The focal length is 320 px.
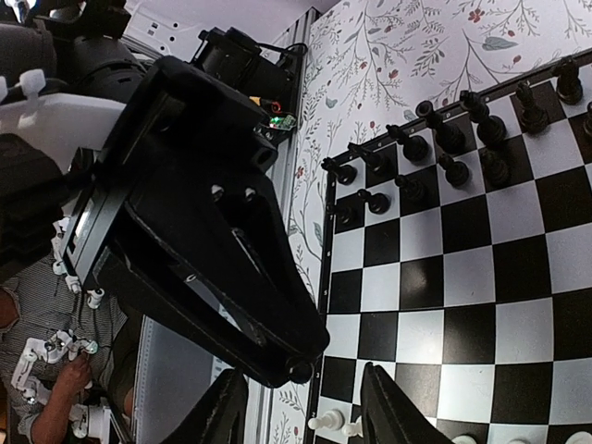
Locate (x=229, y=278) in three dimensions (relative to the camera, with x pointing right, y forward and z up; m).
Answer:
(-0.020, 0.091, -0.017)

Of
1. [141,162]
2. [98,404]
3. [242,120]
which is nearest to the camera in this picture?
[141,162]

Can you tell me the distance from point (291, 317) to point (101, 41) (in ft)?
0.59

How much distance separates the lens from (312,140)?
35.7 cm

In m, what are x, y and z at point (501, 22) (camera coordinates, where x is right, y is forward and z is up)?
(0.174, 0.192, 0.167)

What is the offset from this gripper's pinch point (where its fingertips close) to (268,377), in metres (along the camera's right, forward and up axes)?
(-0.011, 0.004, -0.001)

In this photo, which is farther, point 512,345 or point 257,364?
point 512,345

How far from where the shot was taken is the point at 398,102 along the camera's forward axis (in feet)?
0.88

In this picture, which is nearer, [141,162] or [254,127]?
[141,162]

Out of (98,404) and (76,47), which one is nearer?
(76,47)

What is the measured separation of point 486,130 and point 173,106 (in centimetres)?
16.8

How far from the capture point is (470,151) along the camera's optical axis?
0.18 metres

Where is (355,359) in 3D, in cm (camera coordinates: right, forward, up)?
(4.0, 19.8, -9.5)

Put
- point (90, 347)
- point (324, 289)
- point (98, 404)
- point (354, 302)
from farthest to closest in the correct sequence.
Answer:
point (90, 347) → point (98, 404) → point (324, 289) → point (354, 302)

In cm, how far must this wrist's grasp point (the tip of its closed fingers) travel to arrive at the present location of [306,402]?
17.7

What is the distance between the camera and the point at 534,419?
99 mm

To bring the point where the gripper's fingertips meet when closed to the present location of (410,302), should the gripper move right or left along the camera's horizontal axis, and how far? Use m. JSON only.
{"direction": "right", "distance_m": 0.068}

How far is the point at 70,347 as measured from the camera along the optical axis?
859 mm

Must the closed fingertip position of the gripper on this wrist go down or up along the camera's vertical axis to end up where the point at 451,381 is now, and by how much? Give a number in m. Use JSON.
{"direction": "down", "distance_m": 0.036}

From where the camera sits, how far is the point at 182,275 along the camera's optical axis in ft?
0.35

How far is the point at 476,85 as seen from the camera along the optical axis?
0.665ft

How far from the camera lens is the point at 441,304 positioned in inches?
6.49

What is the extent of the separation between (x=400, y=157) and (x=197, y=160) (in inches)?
6.54

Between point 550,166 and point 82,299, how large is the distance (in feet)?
4.14

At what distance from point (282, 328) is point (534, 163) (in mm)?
160

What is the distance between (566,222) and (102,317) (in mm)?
1216

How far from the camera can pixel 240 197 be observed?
12.1cm
